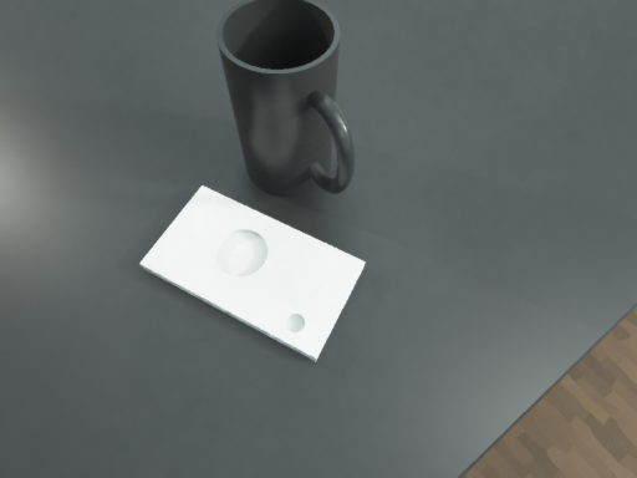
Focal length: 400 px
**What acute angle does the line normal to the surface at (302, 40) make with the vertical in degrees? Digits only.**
90

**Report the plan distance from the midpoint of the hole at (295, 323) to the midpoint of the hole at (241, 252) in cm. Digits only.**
6

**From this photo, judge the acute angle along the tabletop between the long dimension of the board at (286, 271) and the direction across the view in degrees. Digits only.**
27

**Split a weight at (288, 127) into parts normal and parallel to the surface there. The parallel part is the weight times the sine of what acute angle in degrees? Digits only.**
90

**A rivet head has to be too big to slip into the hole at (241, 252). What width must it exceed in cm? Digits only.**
3

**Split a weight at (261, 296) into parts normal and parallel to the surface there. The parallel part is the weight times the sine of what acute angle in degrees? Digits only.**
0

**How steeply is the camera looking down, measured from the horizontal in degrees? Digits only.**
62

